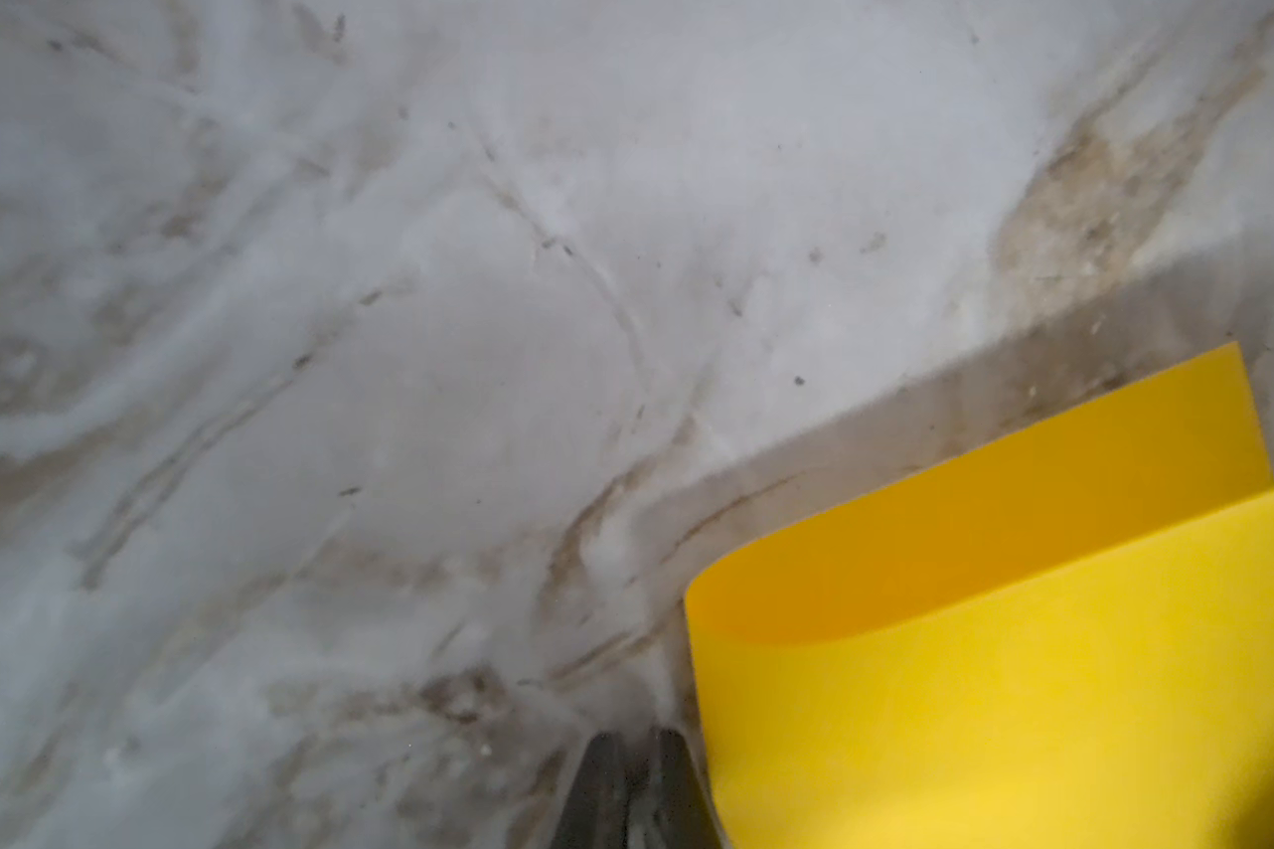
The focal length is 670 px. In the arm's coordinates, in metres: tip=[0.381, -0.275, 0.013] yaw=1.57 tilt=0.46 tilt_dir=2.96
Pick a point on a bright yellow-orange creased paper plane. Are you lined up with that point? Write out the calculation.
Bright yellow-orange creased paper plane: pixel (1038, 671)
Where the gripper would land: (629, 767)
Error right in the picture ≈ 0.059 m
Error up in the picture ≈ 0.013 m
Picture right, in the arm's axes = (cos(yaw), sin(yaw)) = (cos(1.57), sin(1.57)) = (0.001, 1.000)
Picture up, in the arm's axes = (-sin(yaw), cos(yaw)) = (-1.000, 0.001)
Move = error right × picture right + error up × picture up = 0.059 × (0.001, 1.000) + 0.013 × (-1.000, 0.001) = (-0.013, 0.059) m
Target = tip + move = (0.381, -0.275) + (-0.013, 0.059) = (0.368, -0.216) m
Distance to move = √((-0.013)² + 0.059²) = 0.060 m
Lined up (within 0.02 m)? 0.060 ≥ 0.02, so no
